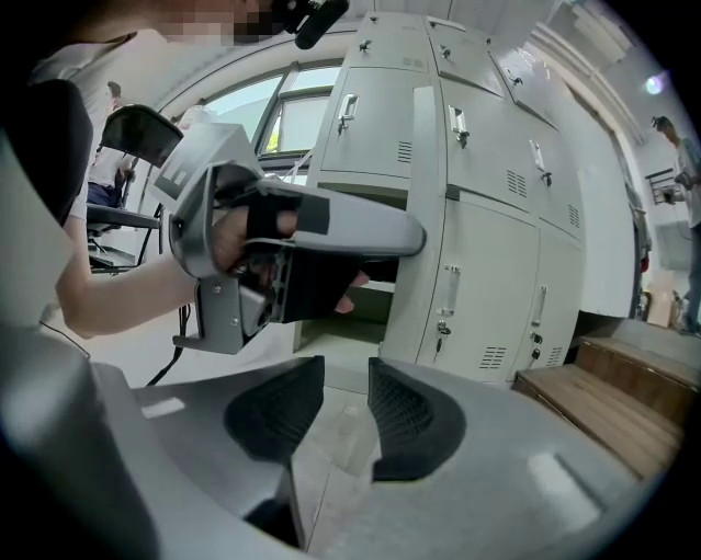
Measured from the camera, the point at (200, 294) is 10.1 centimetres away.
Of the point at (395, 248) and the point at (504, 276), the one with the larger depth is the point at (504, 276).
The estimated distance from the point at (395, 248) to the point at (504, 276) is 38.0 centimetres.
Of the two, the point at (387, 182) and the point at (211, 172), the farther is the point at (387, 182).
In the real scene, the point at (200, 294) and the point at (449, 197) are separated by 43.3 centimetres, point to point.
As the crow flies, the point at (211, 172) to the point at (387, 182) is 33.3 centimetres.
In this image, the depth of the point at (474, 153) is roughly 28.4 centimetres.
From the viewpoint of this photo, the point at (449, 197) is 30.7 centimetres away.
